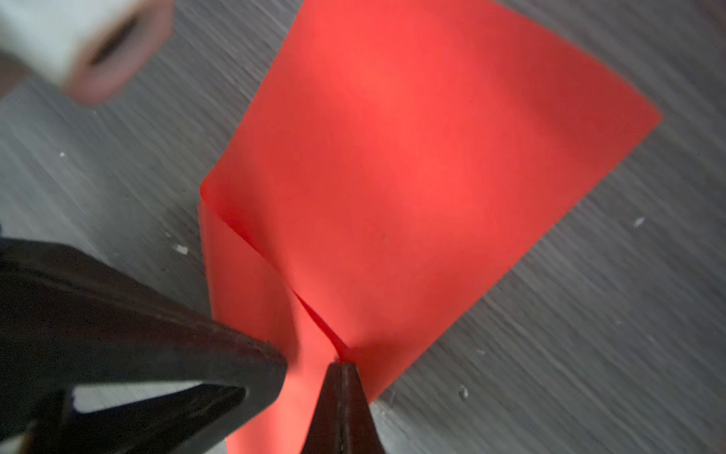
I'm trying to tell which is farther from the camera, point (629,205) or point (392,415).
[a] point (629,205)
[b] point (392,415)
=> [b]
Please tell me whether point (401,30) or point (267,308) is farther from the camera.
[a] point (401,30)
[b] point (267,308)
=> [b]
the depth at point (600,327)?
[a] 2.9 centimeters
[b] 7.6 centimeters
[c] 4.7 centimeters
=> [b]
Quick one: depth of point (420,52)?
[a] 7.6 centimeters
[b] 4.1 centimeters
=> [a]
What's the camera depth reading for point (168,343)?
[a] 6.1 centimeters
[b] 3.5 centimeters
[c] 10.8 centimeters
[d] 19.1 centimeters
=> [a]
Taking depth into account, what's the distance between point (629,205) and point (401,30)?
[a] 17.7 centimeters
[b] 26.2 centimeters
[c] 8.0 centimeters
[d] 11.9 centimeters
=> [c]
